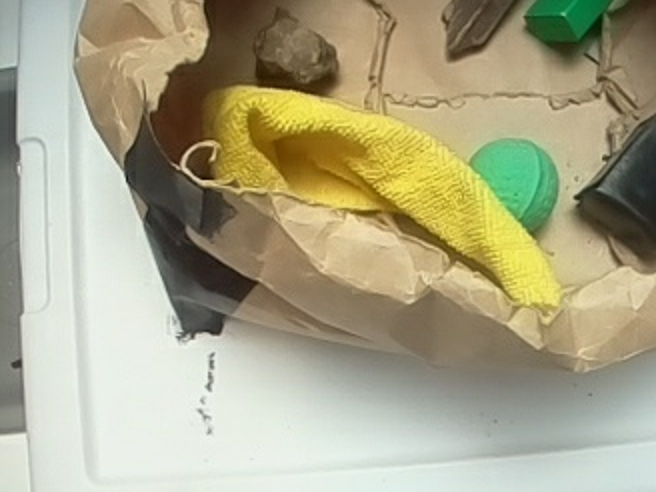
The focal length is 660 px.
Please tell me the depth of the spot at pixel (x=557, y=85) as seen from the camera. Around 33.4 cm
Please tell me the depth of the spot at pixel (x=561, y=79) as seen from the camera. Around 33.4 cm
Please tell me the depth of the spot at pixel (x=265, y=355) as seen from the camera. Around 31.4 cm
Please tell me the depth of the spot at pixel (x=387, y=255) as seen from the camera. Around 20.3 cm
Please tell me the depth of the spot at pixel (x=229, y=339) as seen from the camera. Around 31.7 cm
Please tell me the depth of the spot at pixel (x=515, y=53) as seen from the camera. Around 33.8 cm
